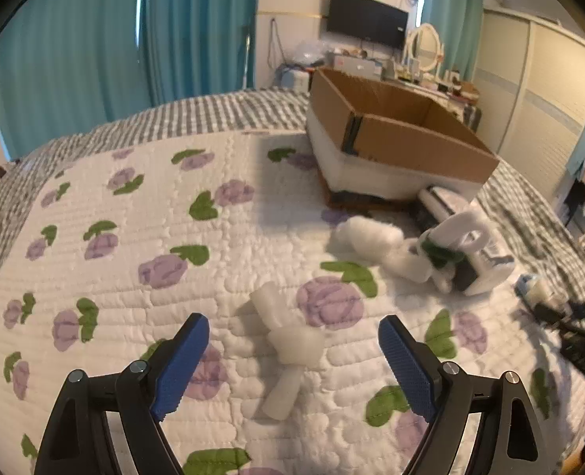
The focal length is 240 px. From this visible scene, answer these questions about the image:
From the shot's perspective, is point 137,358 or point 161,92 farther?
point 161,92

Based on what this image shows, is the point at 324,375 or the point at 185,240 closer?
the point at 324,375

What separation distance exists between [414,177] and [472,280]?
0.116m

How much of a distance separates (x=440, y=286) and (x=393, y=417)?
11.7cm

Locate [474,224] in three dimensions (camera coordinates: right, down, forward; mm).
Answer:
(132, -12, 140)

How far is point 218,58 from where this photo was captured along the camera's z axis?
5.081ft

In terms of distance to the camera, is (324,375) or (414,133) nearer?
(324,375)

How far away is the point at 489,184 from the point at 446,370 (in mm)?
456

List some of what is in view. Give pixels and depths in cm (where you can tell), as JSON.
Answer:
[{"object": "quilt", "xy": [135, 223], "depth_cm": 23.0}, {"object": "dark green strip", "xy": [451, 255], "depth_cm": 16.6}, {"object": "cardboard box", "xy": [395, 121]}]

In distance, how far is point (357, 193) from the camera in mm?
239

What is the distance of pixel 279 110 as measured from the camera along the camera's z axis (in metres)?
0.418

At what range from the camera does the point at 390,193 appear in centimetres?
23.7

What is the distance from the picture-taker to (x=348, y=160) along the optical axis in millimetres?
207

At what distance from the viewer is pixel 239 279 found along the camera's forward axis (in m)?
0.181

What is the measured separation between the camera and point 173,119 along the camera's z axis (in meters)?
0.395

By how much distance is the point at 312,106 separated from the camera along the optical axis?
0.285m

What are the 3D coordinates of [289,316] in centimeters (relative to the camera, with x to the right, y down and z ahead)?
(-0.2, 5.1, 15.1)

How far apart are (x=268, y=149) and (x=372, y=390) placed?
0.308 metres
